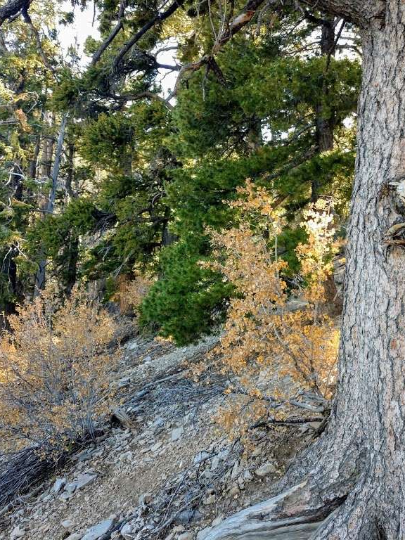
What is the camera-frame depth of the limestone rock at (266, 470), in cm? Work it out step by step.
Edges: (254, 474), (275, 465)
Actual span parallel to the image plane ≈ 16.7 cm
Span in pixels = √((275 - 254)² + (474 - 465)²) = 23 px
Focal length ≈ 380 px
Depth = focal length × actual span / span in pixels = 380 × 16.7 / 23 = 275.9 cm
